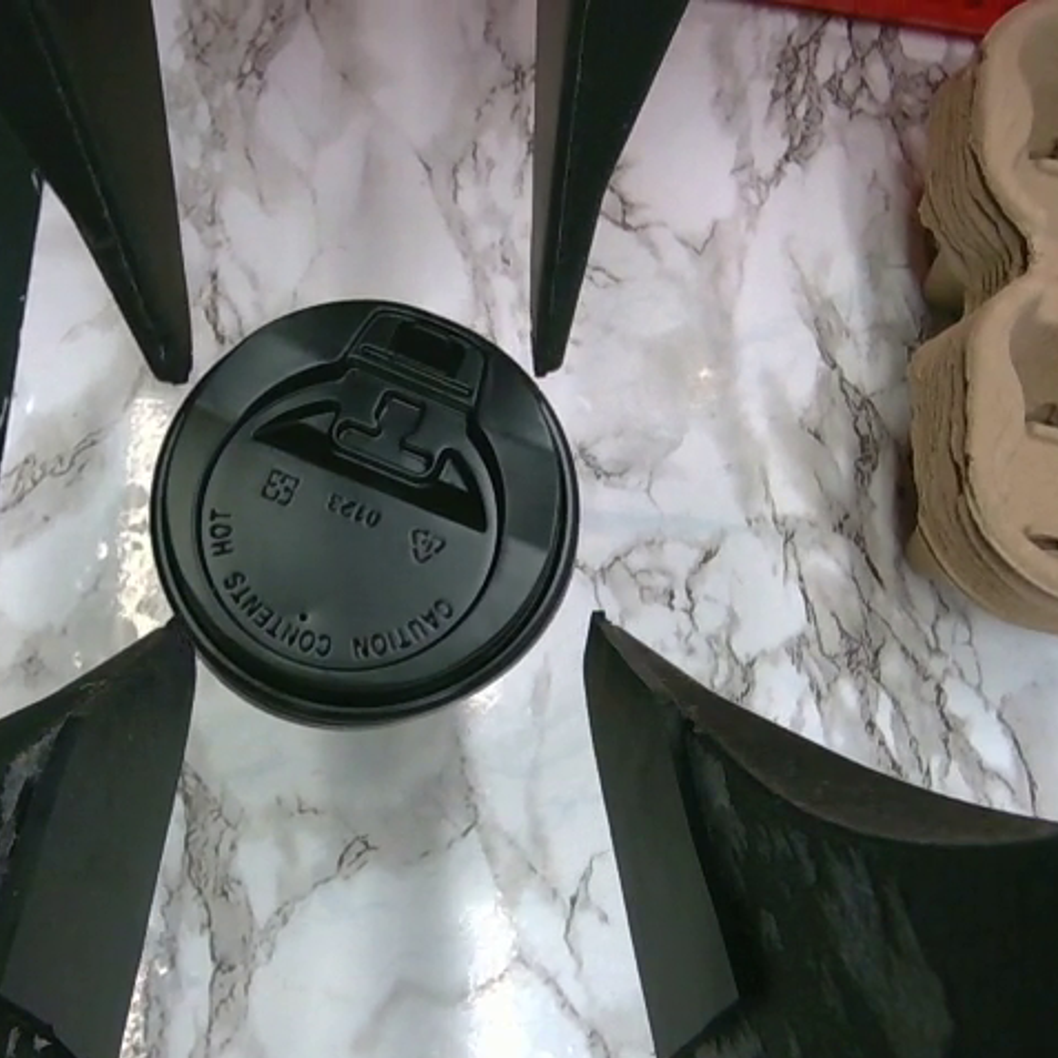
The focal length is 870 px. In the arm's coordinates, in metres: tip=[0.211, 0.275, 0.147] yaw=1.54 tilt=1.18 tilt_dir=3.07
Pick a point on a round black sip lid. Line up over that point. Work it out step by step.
Round black sip lid: at (367, 486)
Going straight down, the gripper lands at: (381, 667)
Gap right in the image ≈ -0.002 m
Gap up in the image ≈ 0.036 m
Image right, in the arm's axes = (cos(yaw), sin(yaw)) = (cos(1.54), sin(1.54)) = (0.031, 1.000)
Image up, in the arm's axes = (-sin(yaw), cos(yaw)) = (-1.000, 0.031)
Move = gap right × image right + gap up × image up = -0.002 × (0.031, 1.000) + 0.036 × (-1.000, 0.031) = (-0.036, -0.001) m
Target = tip + move = (0.211, 0.275) + (-0.036, -0.001) = (0.175, 0.274) m
Length of the move = √((-0.036)² + (-0.001)²) = 0.036 m
Lined up to begin with (within 0.02 m)? 0.036 ≥ 0.02, so no
